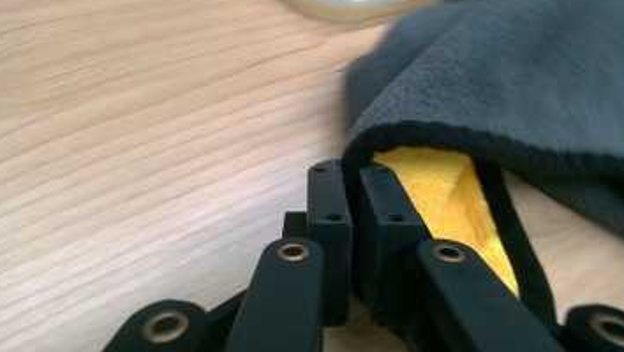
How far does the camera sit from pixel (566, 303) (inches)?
I'd say 5.0 inches.
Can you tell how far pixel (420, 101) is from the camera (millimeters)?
It's 113 millimeters away.
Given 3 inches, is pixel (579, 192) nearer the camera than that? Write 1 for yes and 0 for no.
0
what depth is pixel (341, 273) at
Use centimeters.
Maybe 7.8 centimeters.
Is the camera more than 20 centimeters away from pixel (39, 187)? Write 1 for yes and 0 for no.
0
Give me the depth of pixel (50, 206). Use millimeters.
I'd estimate 123 millimeters.
